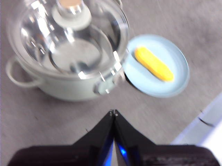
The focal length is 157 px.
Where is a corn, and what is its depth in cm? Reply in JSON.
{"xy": [154, 63], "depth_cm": 45.4}
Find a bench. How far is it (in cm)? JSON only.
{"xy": [41, 121], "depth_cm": 38.1}
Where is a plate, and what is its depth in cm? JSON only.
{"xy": [173, 86], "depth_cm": 45.6}
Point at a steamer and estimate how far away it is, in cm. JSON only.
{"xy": [66, 83], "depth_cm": 29.7}
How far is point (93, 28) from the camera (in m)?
0.415
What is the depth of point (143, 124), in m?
0.409
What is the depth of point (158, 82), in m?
0.457
